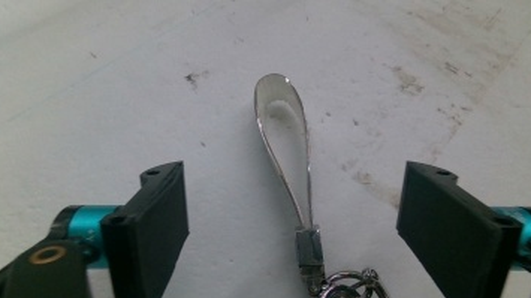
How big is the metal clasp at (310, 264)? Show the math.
Physical span ≈ 2.3 cm
Endpoints: (306, 229), (314, 294)
Apparent span = √((314 - 306)² + (294 - 229)²) = 65 px
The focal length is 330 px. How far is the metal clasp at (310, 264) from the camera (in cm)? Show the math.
Depth = focal length · physical span / apparent span = 330 · 2.3 / 65 = 11.7 cm
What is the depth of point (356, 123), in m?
0.16
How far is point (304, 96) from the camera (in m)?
0.17
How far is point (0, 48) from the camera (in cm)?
17.9
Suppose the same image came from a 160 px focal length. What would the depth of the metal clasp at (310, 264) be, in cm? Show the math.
Depth = focal length · physical span / apparent span = 160 · 2.3 / 65 = 5.7 cm
